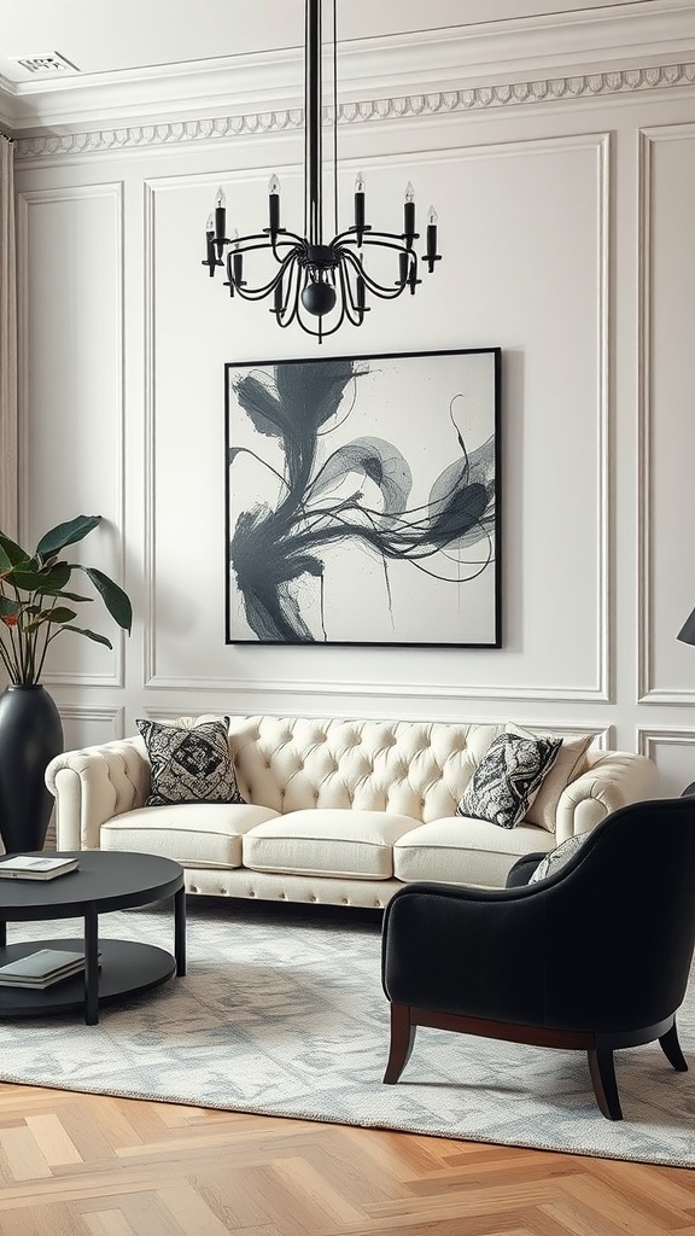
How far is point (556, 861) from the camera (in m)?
3.223
